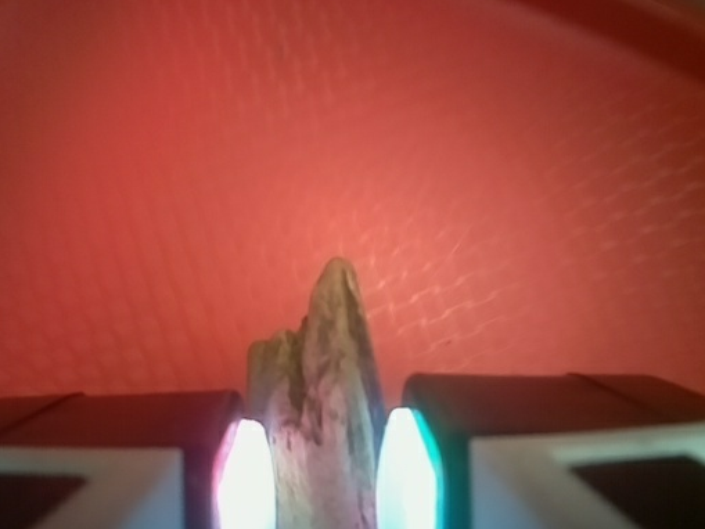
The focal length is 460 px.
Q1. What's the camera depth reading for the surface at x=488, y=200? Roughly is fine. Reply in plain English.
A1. Maybe 174 millimetres.

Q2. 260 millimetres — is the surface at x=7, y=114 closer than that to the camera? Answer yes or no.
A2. Yes

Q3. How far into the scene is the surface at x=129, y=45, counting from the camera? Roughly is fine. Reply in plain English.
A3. It's roughly 169 millimetres from the lens.

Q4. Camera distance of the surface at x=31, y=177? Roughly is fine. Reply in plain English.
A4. Looks like 158 millimetres.

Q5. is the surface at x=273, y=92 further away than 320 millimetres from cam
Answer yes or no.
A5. No

